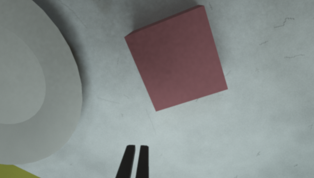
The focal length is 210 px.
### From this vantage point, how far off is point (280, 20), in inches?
Point (280, 20) sits about 5.4 in away.

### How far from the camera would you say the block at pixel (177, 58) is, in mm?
Around 124 mm.

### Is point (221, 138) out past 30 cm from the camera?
Nope.

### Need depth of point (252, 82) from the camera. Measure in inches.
It's roughly 6.1 in from the lens.

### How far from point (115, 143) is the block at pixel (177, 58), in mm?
Straight line: 99 mm.

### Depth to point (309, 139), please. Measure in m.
That's 0.169 m.

